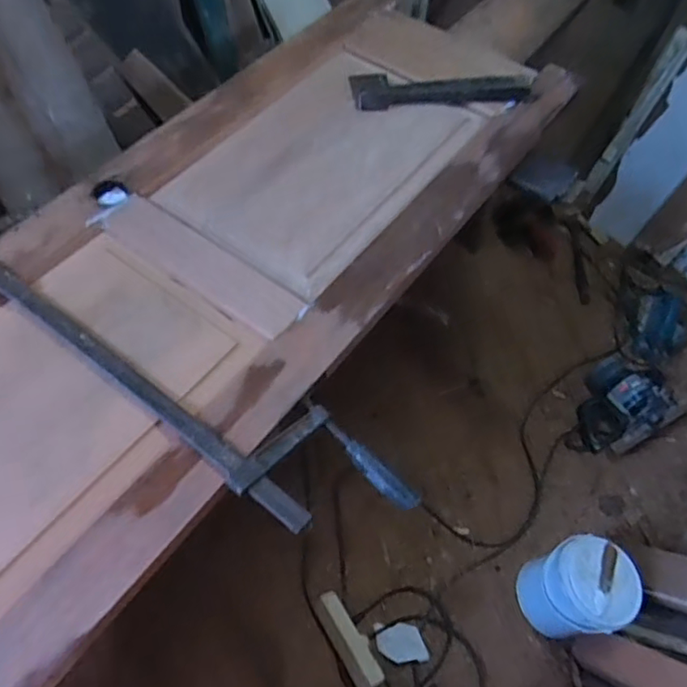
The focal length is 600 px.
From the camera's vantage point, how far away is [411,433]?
1610 mm

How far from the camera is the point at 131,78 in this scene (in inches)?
59.80

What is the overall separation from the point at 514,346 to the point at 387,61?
2.952ft

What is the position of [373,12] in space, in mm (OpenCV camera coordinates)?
(65, -731, 1319)

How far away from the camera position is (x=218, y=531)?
4.462ft

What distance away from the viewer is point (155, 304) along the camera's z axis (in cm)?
88.1

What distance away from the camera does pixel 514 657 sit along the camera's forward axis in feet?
4.23

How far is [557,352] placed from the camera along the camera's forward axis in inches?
67.40

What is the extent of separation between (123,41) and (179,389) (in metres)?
1.13

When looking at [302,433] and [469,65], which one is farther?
[469,65]

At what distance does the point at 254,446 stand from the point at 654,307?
4.936ft

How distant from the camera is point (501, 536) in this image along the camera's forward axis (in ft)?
4.75

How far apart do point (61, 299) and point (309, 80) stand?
631mm

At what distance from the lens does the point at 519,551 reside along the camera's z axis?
4.572 feet

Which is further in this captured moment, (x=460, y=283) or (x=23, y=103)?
(x=460, y=283)

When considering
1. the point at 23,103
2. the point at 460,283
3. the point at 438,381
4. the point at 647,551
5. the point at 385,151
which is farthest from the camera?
the point at 460,283

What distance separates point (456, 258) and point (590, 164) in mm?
667

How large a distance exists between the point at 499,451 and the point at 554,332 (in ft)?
1.36

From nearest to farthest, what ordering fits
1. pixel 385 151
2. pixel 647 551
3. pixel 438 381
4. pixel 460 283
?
1. pixel 385 151
2. pixel 647 551
3. pixel 438 381
4. pixel 460 283

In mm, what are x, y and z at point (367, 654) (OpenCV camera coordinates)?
(49, 643, 1230)

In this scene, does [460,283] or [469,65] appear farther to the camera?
[460,283]

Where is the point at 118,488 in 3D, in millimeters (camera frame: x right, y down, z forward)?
(-271, 176, 721)

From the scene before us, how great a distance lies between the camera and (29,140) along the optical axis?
1228 millimetres
